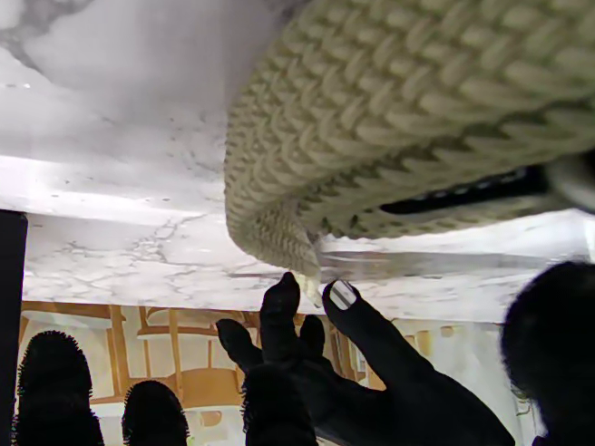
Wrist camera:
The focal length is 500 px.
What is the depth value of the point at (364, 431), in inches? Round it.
Approximately 12 in.
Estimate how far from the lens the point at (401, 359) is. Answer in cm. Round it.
Approximately 30 cm.
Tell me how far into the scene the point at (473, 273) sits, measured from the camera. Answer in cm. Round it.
Approximately 39 cm.
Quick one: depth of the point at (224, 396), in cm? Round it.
Approximately 75 cm.
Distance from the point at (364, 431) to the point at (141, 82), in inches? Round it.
Approximately 10 in.
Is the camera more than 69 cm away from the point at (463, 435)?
No.
